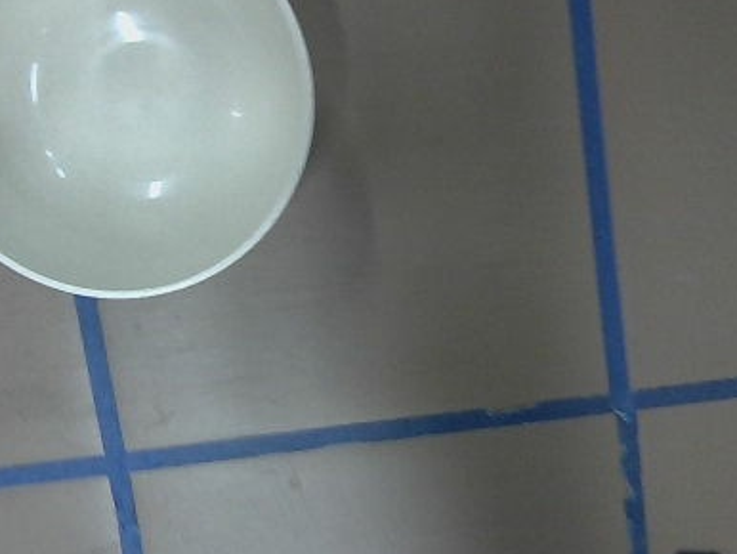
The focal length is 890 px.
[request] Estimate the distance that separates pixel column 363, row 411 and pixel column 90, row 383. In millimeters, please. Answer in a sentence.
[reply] The segment joining pixel column 363, row 411 and pixel column 90, row 383 has a length of 128 mm.
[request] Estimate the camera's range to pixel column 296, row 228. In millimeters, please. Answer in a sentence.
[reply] The picture puts pixel column 296, row 228 at a depth of 404 mm.
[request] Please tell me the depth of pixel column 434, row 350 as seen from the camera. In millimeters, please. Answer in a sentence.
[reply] The distance from the camera to pixel column 434, row 350 is 415 mm.
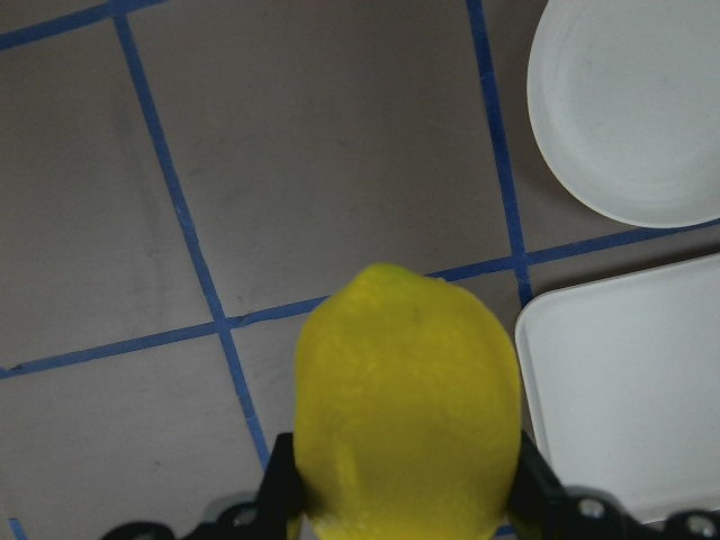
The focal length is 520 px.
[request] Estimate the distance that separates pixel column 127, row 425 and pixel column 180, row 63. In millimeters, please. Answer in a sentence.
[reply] The segment joining pixel column 127, row 425 and pixel column 180, row 63 has a length of 297 mm.
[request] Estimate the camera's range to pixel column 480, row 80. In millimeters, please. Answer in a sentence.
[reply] The picture puts pixel column 480, row 80 at a depth of 362 mm.
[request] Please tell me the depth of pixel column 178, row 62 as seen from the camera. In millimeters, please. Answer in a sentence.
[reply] The distance from the camera to pixel column 178, row 62 is 366 mm.
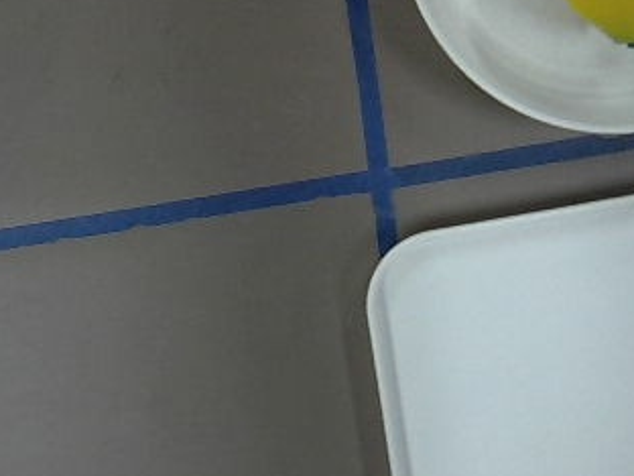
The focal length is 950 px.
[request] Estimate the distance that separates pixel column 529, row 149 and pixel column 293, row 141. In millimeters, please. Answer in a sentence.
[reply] The segment joining pixel column 529, row 149 and pixel column 293, row 141 has a length of 111 mm.
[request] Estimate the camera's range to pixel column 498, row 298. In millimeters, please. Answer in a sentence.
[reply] The picture puts pixel column 498, row 298 at a depth of 466 mm.
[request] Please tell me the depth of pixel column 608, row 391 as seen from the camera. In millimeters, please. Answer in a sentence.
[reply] The distance from the camera to pixel column 608, row 391 is 483 mm.
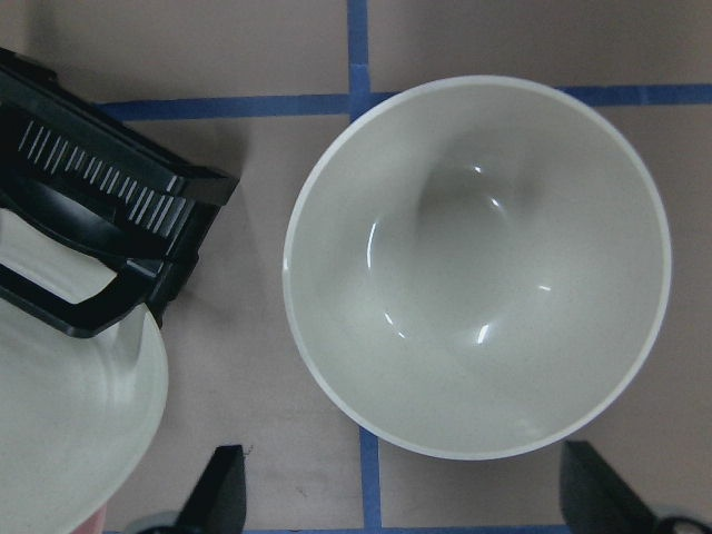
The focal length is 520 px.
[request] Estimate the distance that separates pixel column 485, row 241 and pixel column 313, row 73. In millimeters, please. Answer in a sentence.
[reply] The segment joining pixel column 485, row 241 and pixel column 313, row 73 has a length of 122 mm.
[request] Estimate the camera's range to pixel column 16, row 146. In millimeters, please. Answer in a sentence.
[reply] The picture puts pixel column 16, row 146 at a depth of 251 mm.
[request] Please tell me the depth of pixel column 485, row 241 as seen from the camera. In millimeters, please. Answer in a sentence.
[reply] The distance from the camera to pixel column 485, row 241 is 271 mm.
